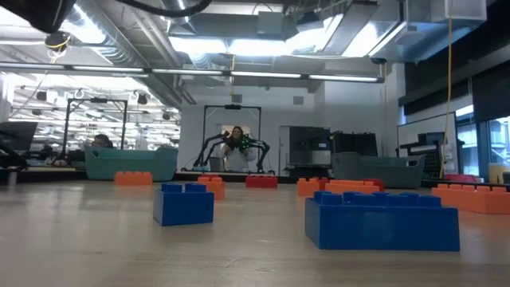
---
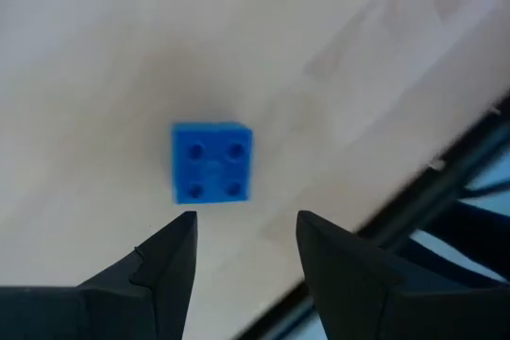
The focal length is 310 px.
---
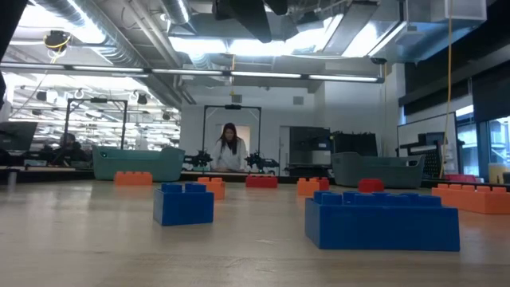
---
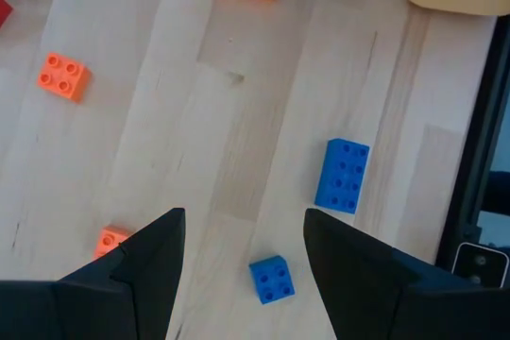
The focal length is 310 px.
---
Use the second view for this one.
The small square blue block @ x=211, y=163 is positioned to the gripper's left.
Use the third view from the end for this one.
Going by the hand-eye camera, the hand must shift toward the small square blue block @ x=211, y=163 up.
